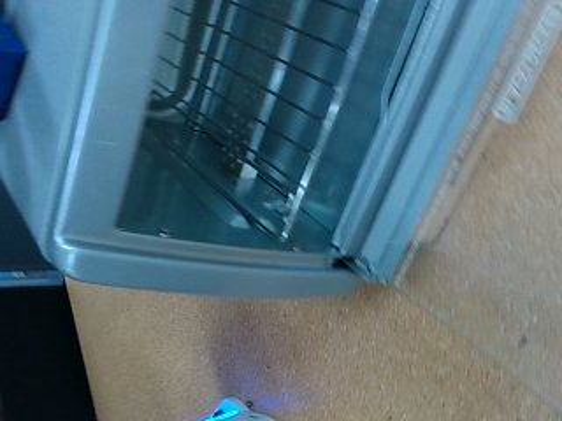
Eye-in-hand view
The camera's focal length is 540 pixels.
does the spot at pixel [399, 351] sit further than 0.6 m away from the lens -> No
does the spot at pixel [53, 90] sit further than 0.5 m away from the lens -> No
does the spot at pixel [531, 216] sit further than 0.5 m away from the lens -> No
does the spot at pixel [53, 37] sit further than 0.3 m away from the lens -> No
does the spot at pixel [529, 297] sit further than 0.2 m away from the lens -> Yes
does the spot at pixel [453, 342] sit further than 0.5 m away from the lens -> No
